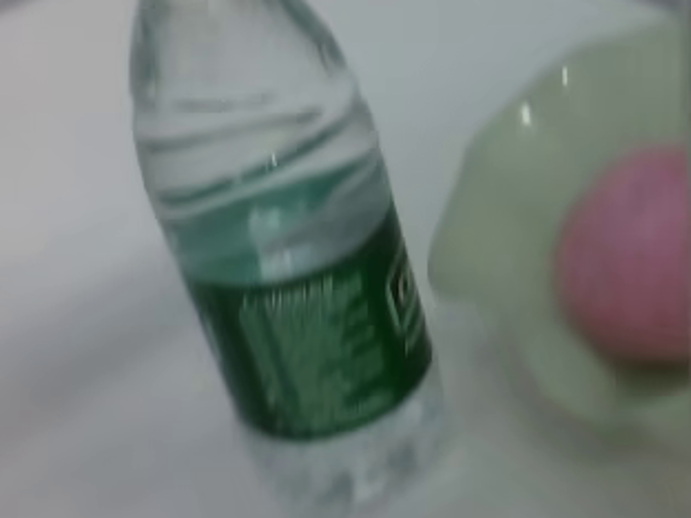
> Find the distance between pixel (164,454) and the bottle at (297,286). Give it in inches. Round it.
4
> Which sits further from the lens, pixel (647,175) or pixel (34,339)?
pixel (34,339)
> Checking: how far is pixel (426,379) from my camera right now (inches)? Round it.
15
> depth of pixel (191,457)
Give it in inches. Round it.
16
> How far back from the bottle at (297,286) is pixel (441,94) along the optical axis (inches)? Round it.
9
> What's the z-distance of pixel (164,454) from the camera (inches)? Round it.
17
